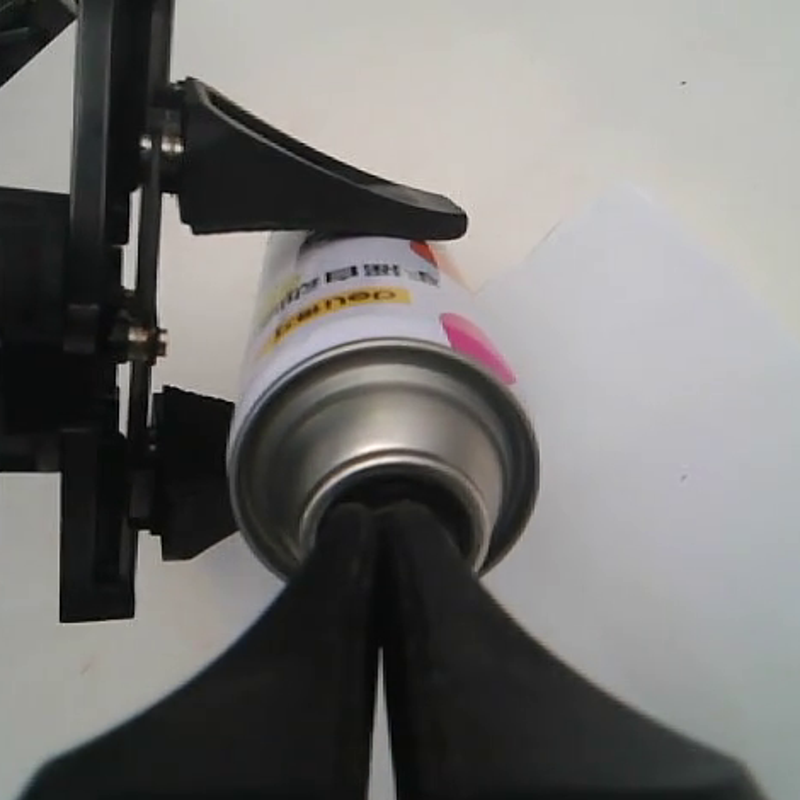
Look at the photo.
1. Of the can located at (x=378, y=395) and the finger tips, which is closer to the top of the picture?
The can located at (x=378, y=395).
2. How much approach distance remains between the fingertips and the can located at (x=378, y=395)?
2.9 centimeters.
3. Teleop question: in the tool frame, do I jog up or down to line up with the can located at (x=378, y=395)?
Up.
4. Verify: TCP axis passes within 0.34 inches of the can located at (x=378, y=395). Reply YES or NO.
NO.
